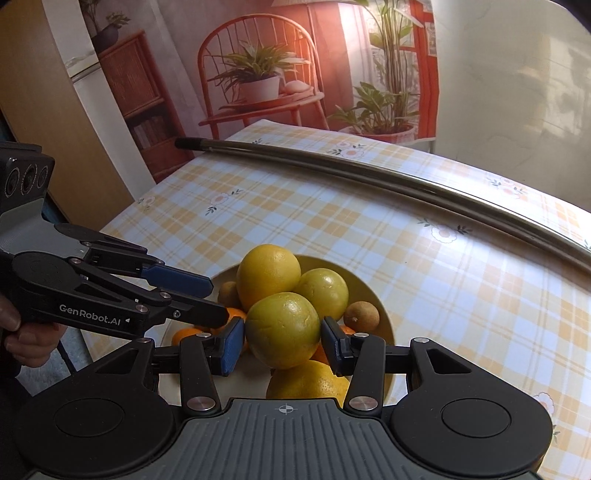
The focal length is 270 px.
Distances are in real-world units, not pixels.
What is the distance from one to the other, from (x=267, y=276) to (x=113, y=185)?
1.18m

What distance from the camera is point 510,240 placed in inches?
9.50

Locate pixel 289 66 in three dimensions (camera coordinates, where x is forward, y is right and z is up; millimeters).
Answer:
(777, 20, 653)

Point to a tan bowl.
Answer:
(373, 292)

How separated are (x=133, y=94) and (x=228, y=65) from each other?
35.9 centimetres

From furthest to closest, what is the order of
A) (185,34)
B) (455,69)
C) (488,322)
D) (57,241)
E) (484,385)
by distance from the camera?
(455,69) > (185,34) > (488,322) > (57,241) > (484,385)

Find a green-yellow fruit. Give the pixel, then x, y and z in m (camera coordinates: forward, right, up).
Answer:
(283, 329), at (0.132, 0.000, -0.035)

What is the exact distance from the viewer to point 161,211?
435 millimetres

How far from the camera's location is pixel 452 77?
2.824 feet

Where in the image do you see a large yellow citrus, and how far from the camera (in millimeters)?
[268,273], 222 millimeters

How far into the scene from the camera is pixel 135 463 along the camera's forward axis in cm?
3.4

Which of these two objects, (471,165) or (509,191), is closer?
(509,191)

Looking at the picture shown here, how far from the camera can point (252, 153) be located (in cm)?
47.2

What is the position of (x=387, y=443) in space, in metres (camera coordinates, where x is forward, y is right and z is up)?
(0.043, 0.021, -0.036)

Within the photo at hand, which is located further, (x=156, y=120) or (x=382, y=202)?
(x=156, y=120)

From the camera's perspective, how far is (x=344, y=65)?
30.78 inches

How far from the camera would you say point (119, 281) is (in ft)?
0.47

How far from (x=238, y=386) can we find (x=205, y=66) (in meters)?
0.95

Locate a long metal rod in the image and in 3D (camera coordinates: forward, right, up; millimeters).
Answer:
(369, 170), at (343, 116, 117)

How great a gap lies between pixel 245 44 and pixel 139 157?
0.60 meters

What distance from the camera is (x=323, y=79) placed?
823mm
